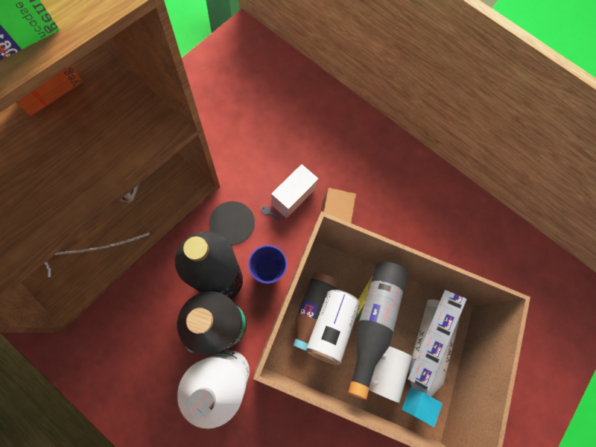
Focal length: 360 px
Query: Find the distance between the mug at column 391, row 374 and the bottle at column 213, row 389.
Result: approx. 37.0 cm
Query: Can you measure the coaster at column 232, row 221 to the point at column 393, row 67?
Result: approx. 49.0 cm
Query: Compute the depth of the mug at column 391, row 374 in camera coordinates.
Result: approx. 66.9 cm
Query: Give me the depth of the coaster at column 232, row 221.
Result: approx. 79.6 cm
